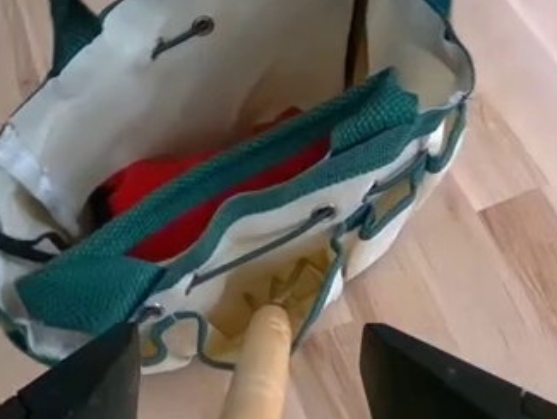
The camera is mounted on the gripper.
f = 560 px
fingertips → the bag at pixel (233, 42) (inches) = 4.5
